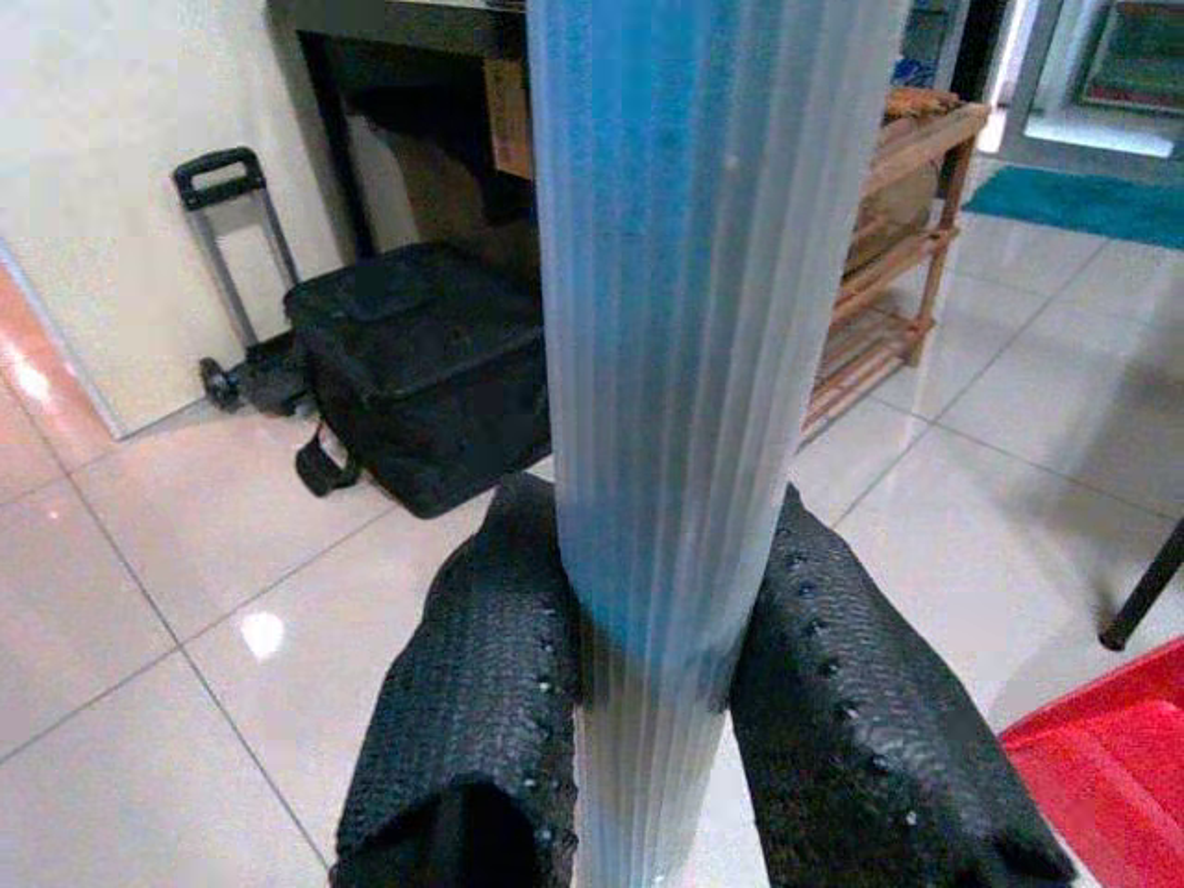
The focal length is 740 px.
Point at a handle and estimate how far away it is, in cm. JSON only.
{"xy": [195, 198], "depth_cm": 120.2}
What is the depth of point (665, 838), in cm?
11.2
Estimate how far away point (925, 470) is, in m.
1.122
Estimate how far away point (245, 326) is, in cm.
132.9
